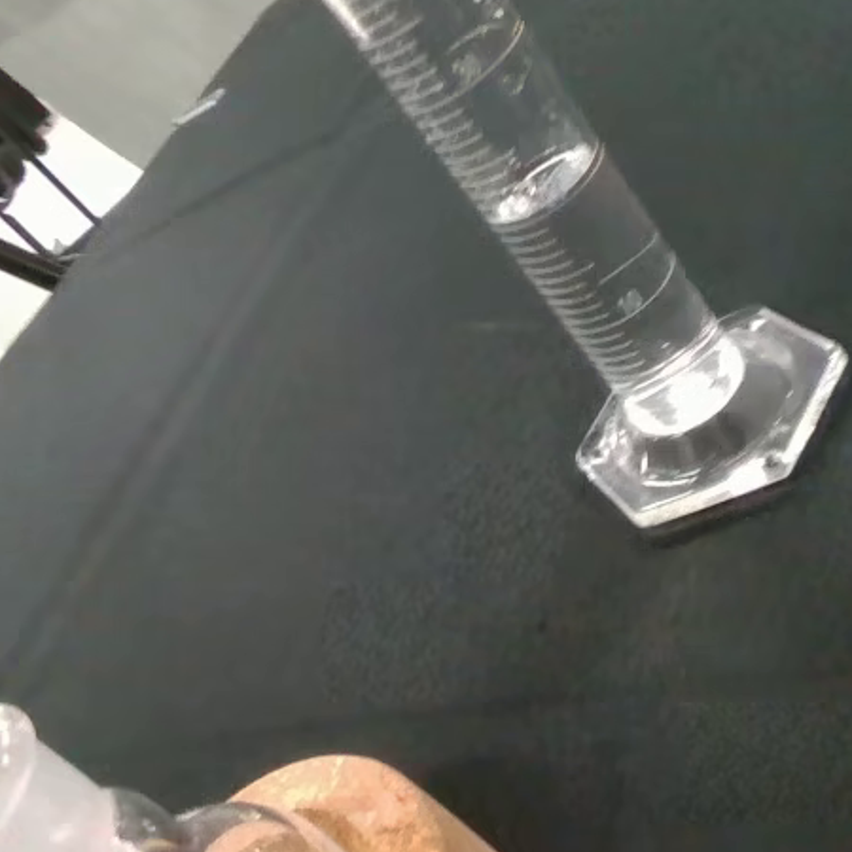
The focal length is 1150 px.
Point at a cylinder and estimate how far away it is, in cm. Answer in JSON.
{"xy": [445, 40], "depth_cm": 19.9}
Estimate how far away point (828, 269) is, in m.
0.270
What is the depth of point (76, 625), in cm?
37.5
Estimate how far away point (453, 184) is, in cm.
43.8
